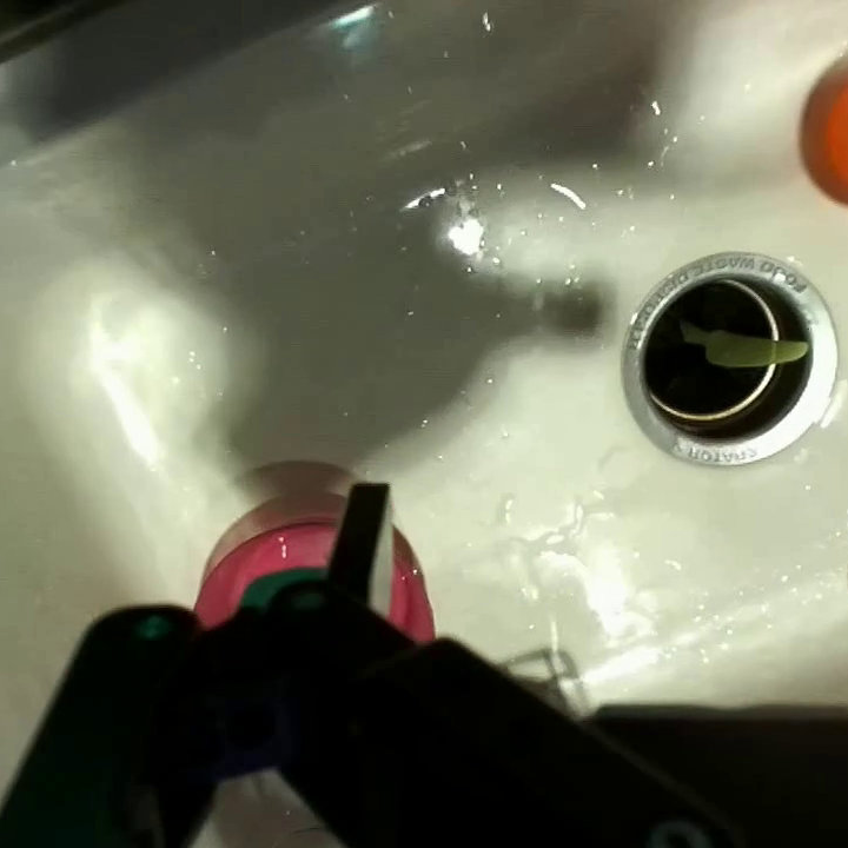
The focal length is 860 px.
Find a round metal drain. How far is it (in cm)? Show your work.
Location: (647, 415)
Opposite edges: (623, 359), (837, 359)
Apparent size = 837 - 623 = 214 px
Real size ≈ 11.2 cm
Distance from the camera = focal length × real size / apparent size = 860 × 11.2 / 214 = 45.0 cm
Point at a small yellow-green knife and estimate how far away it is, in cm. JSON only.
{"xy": [744, 349], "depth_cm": 45.6}
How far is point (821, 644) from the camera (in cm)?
47.8
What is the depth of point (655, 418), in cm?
46.2
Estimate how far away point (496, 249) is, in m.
0.435
